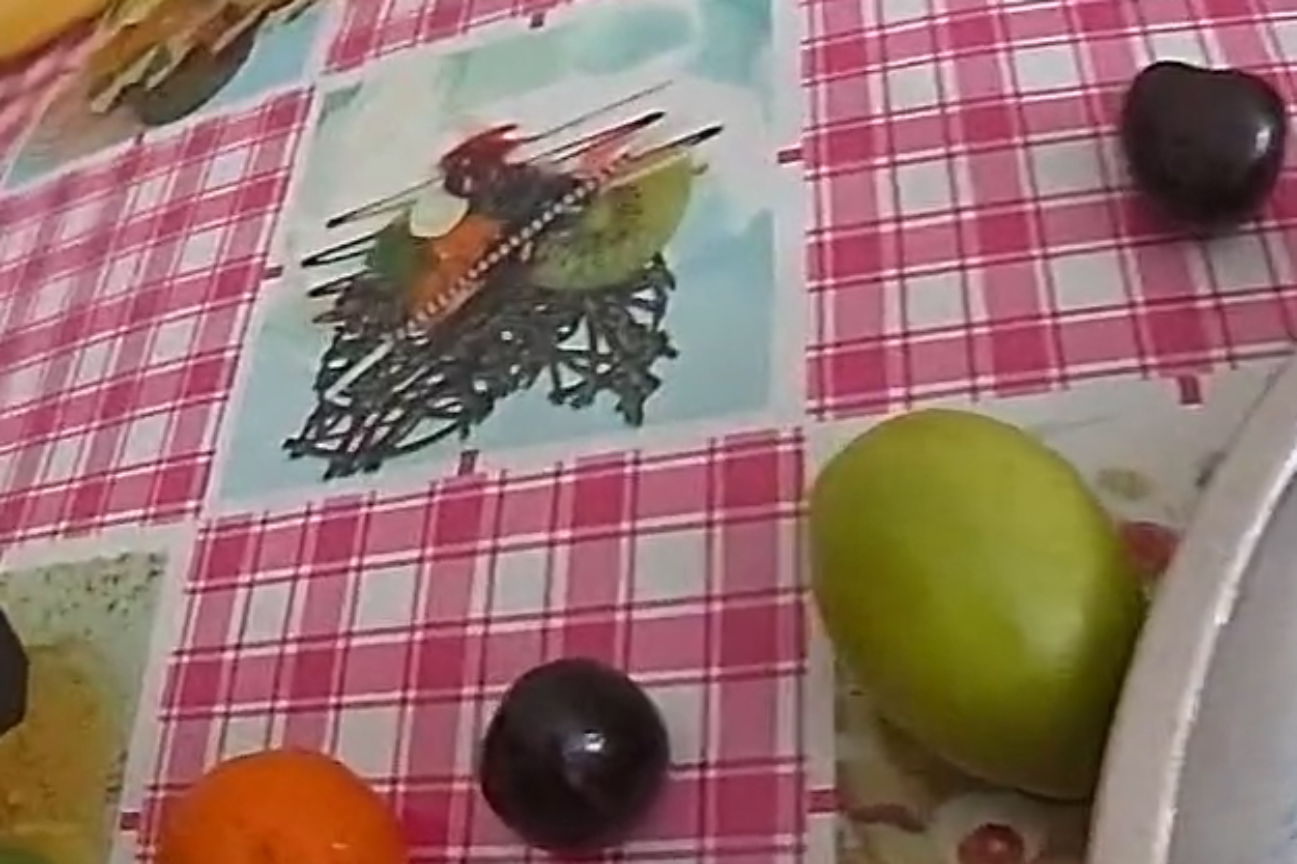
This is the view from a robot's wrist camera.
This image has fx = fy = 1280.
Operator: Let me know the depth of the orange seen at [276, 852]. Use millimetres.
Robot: The depth is 164 mm.
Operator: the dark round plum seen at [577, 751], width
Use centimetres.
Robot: Probably around 2.5 cm.
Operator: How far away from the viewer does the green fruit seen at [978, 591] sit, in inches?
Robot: It's roughly 5.8 in from the lens.
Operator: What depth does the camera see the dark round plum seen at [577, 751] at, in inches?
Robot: Close to 6.6 in.
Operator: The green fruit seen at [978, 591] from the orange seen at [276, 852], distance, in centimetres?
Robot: Approximately 10.0 cm.
